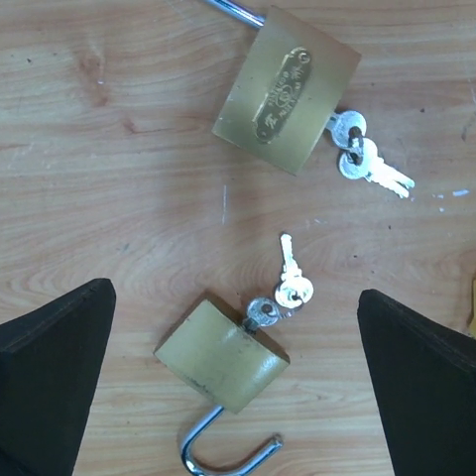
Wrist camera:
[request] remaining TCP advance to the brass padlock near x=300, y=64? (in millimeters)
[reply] 116 mm.
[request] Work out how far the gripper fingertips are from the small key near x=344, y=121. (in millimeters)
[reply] 121 mm.
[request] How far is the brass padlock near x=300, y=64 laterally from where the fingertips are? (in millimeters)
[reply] Right: 29 mm.
